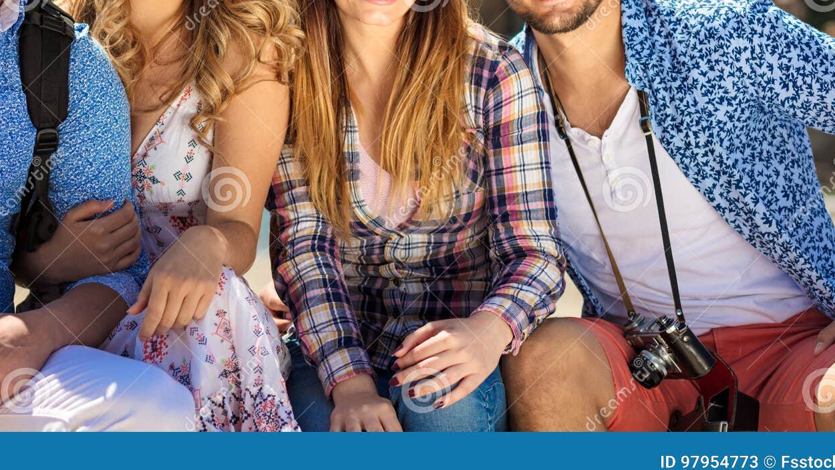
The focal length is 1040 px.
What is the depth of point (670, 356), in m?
3.160
